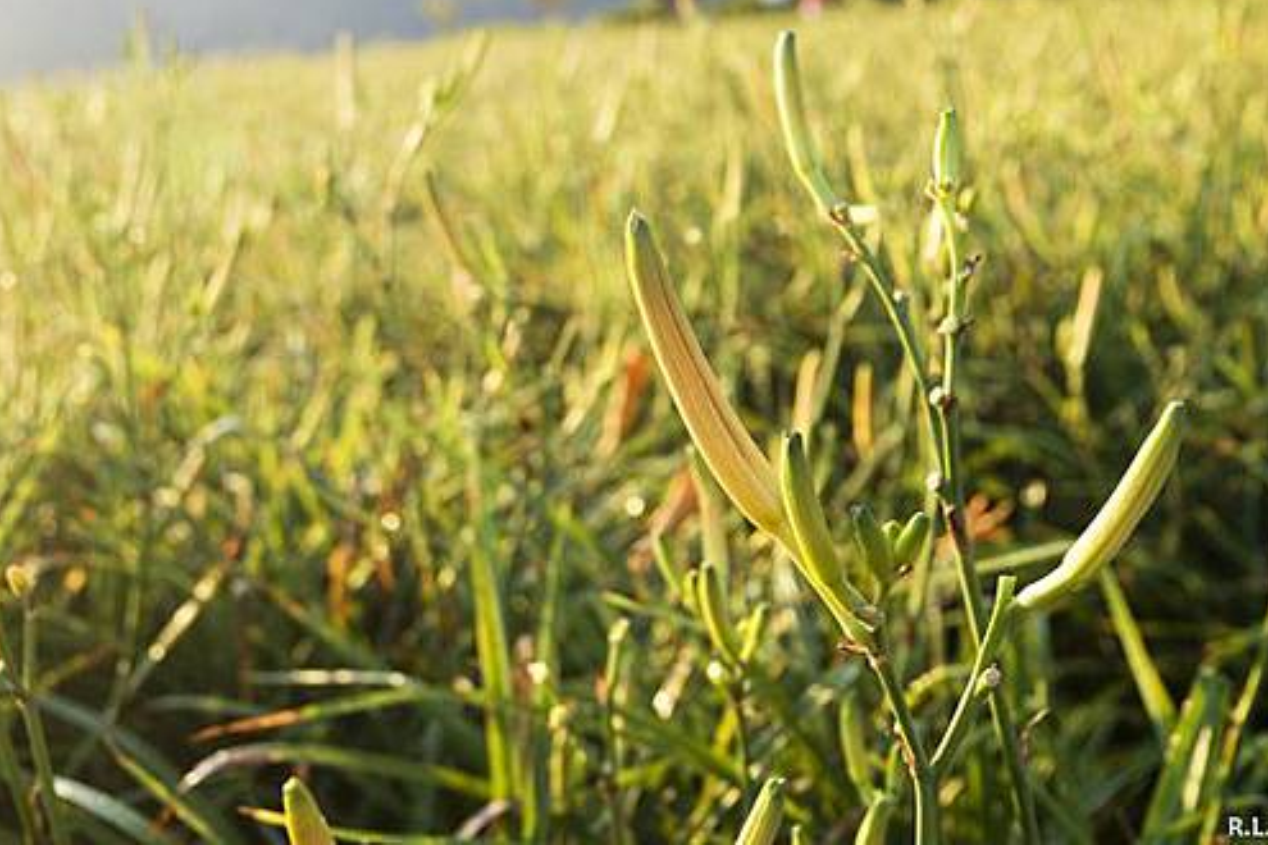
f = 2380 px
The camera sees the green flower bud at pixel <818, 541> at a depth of 0.565m.
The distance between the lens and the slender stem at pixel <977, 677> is 0.609m.
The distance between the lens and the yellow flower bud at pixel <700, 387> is 0.563m.
